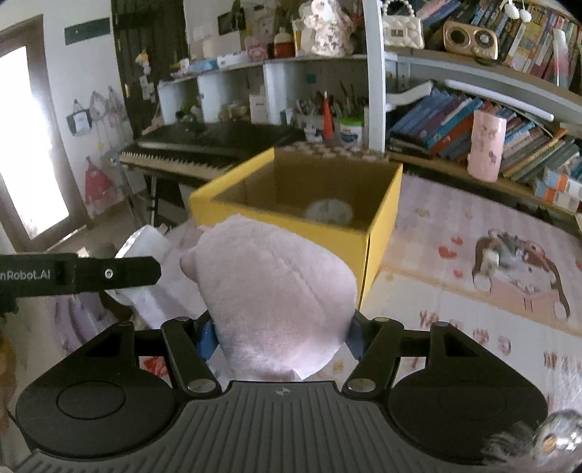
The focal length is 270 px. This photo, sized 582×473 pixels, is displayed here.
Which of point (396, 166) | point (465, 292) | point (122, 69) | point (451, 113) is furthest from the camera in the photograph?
point (122, 69)

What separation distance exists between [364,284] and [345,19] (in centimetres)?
70.1

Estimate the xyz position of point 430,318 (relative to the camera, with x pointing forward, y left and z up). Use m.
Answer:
(0.288, -0.183, -0.093)

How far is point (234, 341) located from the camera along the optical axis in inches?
3.80

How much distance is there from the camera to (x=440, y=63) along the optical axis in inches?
20.36

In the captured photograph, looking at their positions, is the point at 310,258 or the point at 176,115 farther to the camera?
the point at 176,115

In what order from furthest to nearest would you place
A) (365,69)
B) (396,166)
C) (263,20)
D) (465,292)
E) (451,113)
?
1. (263,20)
2. (365,69)
3. (451,113)
4. (396,166)
5. (465,292)

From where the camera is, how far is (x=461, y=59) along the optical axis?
15.89 inches

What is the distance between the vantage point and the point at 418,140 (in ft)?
2.10

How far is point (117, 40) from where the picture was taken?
1596 mm

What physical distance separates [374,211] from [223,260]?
37.7 centimetres

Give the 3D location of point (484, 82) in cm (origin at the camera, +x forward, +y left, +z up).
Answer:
(50.0, -57.0, 44.8)

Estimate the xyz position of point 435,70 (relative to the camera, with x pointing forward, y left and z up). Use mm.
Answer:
(614, -475, 532)

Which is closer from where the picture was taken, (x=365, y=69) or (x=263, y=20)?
(x=365, y=69)

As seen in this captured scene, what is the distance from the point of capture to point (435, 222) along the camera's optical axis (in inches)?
17.87

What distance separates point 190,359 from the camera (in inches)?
2.63

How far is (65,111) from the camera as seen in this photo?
5.190ft

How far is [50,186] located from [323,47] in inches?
99.03

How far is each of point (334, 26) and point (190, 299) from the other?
0.72 meters

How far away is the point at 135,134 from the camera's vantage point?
211.5 cm

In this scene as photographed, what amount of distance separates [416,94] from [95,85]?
252.3 cm

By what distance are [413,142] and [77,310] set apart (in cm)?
127.0
